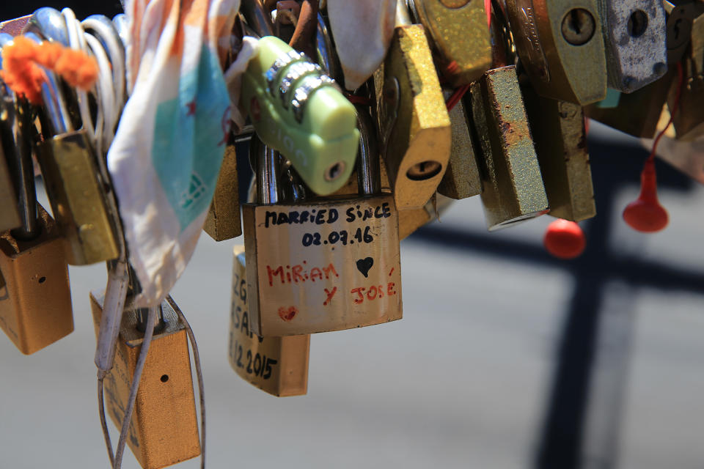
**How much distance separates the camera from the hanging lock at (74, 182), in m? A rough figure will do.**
0.25

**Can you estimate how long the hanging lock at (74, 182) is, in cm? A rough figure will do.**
5

